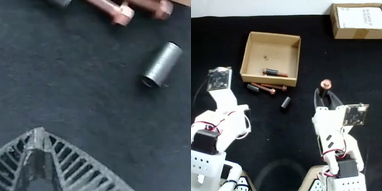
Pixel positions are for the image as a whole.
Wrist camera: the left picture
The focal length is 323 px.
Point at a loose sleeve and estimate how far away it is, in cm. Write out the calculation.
Location: (162, 64)
Endpoints: (153, 59), (170, 71)
Apparent span = √((170 − 153)² + (71 − 59)²) = 21 px
True span ≈ 1.6 cm
Distance = focal length × true span ÷ apparent span = 323 × 1.6 ÷ 21 = 24.6 cm
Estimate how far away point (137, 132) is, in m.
0.236
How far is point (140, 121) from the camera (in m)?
0.238
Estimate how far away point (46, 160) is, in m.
0.117
